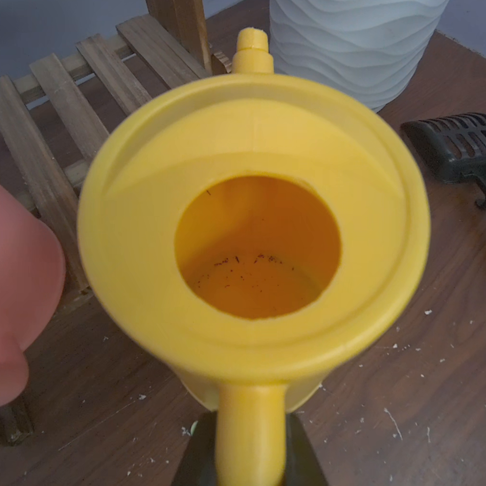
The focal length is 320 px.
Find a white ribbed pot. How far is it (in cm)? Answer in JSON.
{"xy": [356, 17], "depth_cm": 31.5}
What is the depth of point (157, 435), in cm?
28.5
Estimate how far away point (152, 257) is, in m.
0.086
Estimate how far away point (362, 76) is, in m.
0.363
